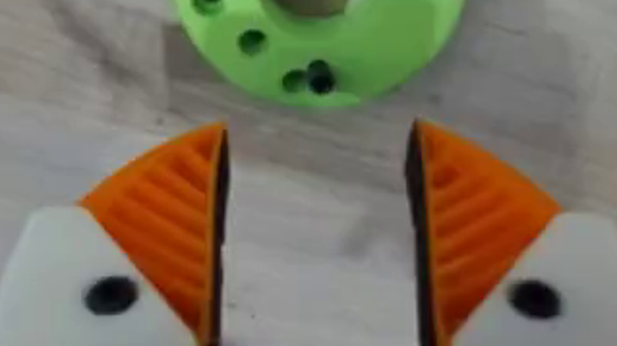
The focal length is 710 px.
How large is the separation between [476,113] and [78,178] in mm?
151

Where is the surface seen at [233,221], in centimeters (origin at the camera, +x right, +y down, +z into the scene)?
(-3.0, 1.9, 28.3)

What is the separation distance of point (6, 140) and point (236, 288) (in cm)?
11.0

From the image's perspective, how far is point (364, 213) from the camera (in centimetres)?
28.1

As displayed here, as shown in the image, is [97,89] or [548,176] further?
[548,176]

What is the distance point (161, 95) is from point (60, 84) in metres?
0.035

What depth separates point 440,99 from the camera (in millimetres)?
252

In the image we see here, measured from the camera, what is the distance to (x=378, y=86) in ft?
0.742

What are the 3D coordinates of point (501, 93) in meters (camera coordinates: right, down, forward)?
(0.069, -0.028, 0.251)

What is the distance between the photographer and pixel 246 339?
319mm

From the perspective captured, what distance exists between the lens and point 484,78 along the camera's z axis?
248 mm

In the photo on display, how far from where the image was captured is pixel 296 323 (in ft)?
1.028

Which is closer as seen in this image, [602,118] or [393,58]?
[393,58]

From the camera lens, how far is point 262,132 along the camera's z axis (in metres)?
0.260

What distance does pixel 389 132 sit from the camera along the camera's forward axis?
0.853ft

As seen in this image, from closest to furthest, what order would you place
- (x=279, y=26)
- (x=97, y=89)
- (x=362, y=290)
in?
(x=279, y=26)
(x=97, y=89)
(x=362, y=290)

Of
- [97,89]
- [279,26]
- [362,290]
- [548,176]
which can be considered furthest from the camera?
[362,290]

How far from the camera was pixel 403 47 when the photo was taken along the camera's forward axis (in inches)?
8.62

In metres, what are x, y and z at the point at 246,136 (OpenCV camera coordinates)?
(-0.023, -0.014, 0.261)

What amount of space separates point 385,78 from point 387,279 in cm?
10.6

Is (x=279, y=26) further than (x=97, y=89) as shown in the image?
No

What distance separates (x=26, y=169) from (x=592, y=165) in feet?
0.702

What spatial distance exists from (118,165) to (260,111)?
59 mm
